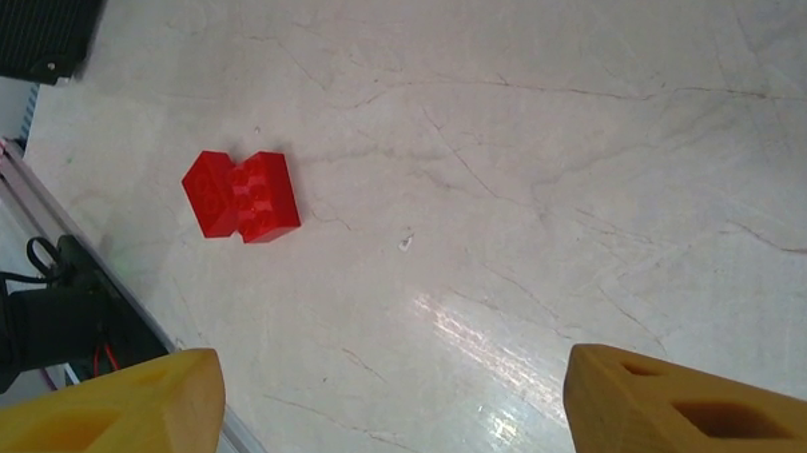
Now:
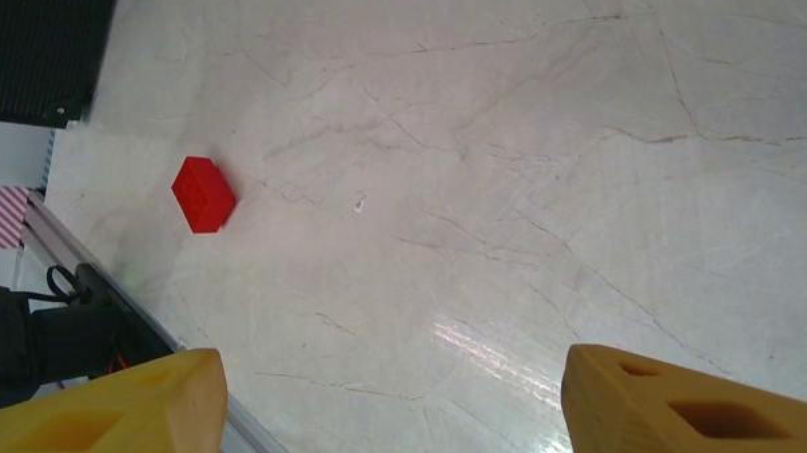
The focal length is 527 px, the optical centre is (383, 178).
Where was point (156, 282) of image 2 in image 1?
[153, 273]
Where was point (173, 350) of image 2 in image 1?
[168, 350]
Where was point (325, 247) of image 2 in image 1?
[359, 280]
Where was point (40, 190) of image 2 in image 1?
[19, 142]
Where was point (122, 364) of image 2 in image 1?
[108, 354]
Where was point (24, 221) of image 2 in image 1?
out of view
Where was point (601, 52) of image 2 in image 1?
[734, 134]
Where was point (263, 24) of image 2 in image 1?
[304, 13]
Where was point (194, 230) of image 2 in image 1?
[205, 233]
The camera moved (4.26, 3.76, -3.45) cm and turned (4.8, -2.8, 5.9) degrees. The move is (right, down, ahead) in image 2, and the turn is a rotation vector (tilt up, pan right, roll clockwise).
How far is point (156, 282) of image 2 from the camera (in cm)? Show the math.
Same point in image 1: (153, 273)
Lens distortion: small
Without the rotation = (153, 273) rotated by (-4.8, 2.8, -5.9) degrees = (192, 339)
Shift in y = 339 - 282 = 57 px
Pixels from centre = 339 - 178 = 161 px
Depth = (focal length * move down - pixels from centre * move ahead) / shift = (527 * 3.76 - 161 * (-3.45)) / 57 = (1981.52 - (-555.45)) / 57 = 2536.97 / 57 = 44.5 cm
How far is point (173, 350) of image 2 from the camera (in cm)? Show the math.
Same point in image 1: (168, 350)
Lens distortion: small
Without the rotation = (168, 350) rotated by (-4.8, 2.8, -5.9) degrees = (212, 417)
Shift in y = 417 - 350 = 67 px
Pixels from centre = 417 - 178 = 239 px
Depth = (focal length * move down - pixels from centre * move ahead) / shift = (527 * 3.76 - 239 * (-3.45)) / 67 = (1981.52 - (-824.55)) / 67 = 2806.07 / 67 = 41.9 cm
